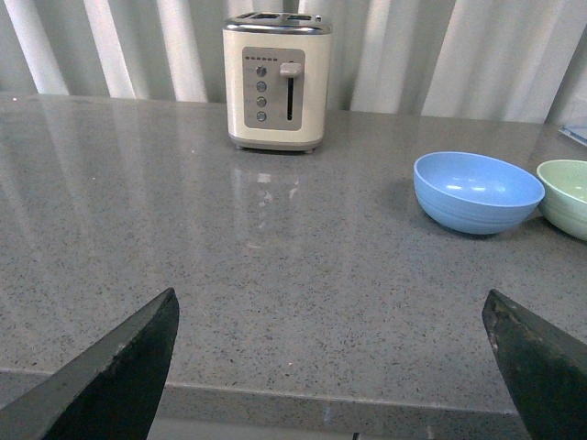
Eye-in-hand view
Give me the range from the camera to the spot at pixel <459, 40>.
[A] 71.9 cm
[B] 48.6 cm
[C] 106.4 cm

A

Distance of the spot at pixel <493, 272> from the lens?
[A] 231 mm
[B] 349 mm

B

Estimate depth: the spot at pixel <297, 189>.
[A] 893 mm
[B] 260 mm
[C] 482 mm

C

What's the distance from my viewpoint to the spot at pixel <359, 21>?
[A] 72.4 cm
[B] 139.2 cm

A

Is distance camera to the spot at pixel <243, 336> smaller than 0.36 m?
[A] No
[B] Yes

B

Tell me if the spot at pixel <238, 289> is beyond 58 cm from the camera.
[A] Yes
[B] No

B

